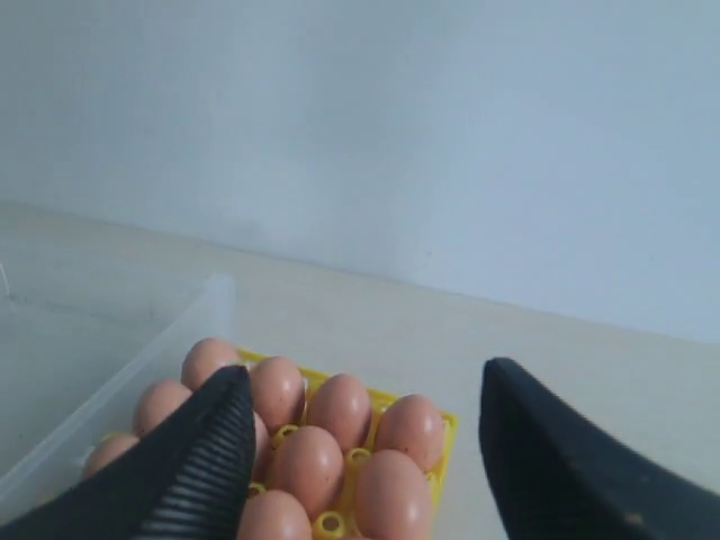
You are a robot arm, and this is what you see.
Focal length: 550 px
The brown egg near (394, 497) sits on which side of the fingers, left or right?
(A) left
(B) right
=> (B) right
Relative to my gripper, is the yellow tray near (333, 523) on the left or the right?
(A) left
(B) right
=> (A) left
how far do I still have to push forward to be even with the yellow tray near (333, 523)
(A) 8.4 cm
(B) 13.4 cm
=> (B) 13.4 cm
From the gripper's perspective, how far above or below its aim is the brown egg near (394, 497)?
(A) up by 15.5 cm
(B) down by 15.5 cm
=> (B) down by 15.5 cm
how much further does the gripper need to advance to be level with the brown egg near (394, 497)
(A) 13.3 cm
(B) 7.0 cm
(C) 3.7 cm
(D) 25.1 cm
=> (A) 13.3 cm
